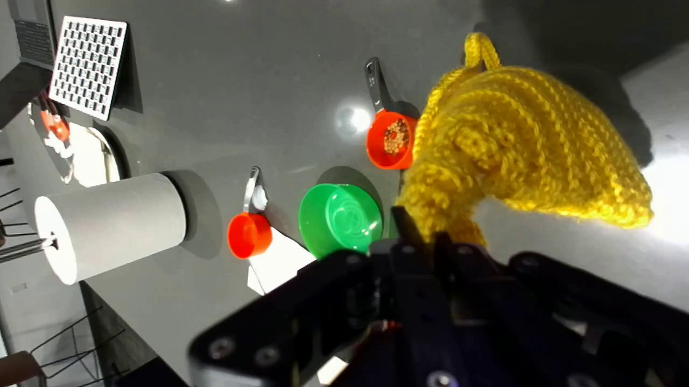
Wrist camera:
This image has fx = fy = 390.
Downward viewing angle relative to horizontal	49 degrees
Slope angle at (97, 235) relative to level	90 degrees
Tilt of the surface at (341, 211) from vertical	87 degrees
